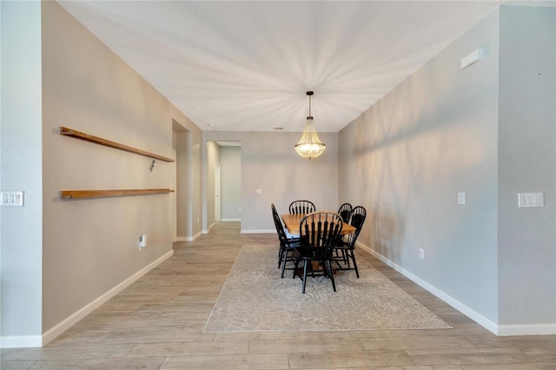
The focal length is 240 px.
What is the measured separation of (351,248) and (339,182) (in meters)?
3.29

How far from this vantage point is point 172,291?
2.67 meters

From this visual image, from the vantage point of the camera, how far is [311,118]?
377 cm

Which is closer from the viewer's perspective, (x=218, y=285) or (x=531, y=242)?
(x=531, y=242)

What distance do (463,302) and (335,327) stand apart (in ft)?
4.09

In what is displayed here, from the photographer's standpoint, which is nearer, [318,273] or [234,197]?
[318,273]

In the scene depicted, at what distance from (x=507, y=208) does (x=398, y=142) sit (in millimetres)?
1628

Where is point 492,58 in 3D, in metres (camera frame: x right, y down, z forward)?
(1.72, -1.02, 1.92)

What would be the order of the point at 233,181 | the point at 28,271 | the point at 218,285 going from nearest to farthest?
1. the point at 28,271
2. the point at 218,285
3. the point at 233,181

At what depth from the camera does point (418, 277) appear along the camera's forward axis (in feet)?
9.33

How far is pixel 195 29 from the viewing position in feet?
6.92

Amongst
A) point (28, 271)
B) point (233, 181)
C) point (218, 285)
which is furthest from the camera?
point (233, 181)

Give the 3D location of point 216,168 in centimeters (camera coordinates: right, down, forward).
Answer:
(-204, -57, 795)

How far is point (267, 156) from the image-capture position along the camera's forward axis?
6082 mm

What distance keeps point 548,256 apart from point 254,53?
123 inches

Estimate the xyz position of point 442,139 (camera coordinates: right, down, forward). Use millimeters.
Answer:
(1709, -473, 2473)

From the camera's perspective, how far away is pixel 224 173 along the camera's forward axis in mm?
8453

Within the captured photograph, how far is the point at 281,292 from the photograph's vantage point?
2.65 m

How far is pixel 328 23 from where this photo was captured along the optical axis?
206cm

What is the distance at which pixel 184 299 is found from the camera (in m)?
2.48

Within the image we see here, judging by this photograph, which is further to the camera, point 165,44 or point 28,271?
point 165,44

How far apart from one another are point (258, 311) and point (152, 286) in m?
1.42

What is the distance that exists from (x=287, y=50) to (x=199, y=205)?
4250mm
